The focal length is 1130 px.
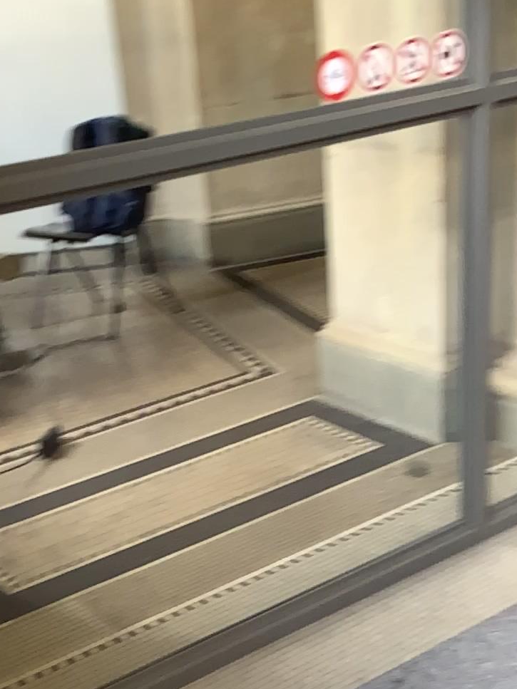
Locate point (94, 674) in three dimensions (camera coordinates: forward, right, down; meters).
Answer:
(2.48, -0.37, 0.74)

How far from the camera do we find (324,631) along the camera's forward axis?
8.63 ft

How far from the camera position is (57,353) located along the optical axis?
4898 mm

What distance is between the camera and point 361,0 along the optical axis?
11.6 ft

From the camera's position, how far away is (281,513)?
326 cm

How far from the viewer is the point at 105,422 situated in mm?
4062

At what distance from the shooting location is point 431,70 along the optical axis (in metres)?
2.58

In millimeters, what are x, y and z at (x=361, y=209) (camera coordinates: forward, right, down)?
(3782, 336, -436)

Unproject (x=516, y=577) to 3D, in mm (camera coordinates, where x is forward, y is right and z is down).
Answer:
(2809, 647, 583)

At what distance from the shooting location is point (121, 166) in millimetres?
2132

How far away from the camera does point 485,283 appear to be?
285cm

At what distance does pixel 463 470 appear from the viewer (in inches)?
116
